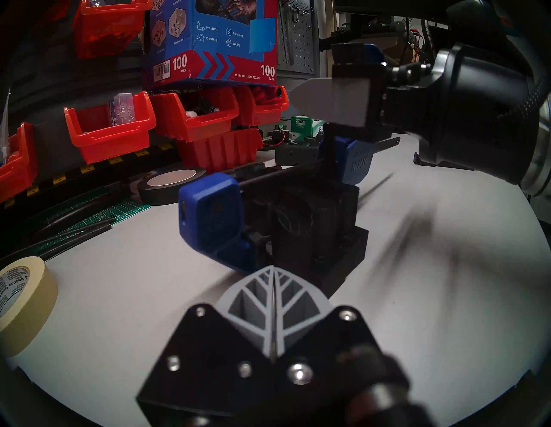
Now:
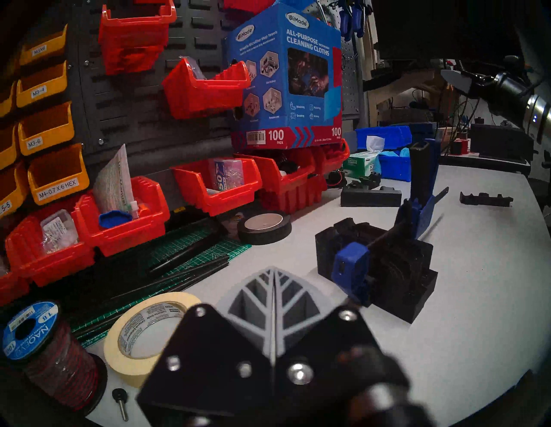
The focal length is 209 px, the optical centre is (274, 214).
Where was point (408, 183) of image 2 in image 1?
hidden
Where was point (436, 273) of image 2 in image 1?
[366, 232]
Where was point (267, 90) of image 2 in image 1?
[173, 12]
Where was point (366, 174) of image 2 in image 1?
[313, 134]
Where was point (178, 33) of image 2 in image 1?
out of view
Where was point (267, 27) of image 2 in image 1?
out of view
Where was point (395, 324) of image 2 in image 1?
hidden
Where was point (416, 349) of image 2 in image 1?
hidden
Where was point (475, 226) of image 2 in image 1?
[431, 186]
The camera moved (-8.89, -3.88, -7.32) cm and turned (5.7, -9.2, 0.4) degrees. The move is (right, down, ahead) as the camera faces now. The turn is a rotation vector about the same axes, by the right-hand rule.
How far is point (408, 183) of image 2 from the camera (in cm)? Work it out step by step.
Match in image 1: hidden, so can't triangulate
Depth ≈ 58.7 cm
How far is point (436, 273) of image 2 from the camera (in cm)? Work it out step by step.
Match in image 1: (366, 232)
Lens distortion: too large to triangulate
Depth ≈ 21.0 cm
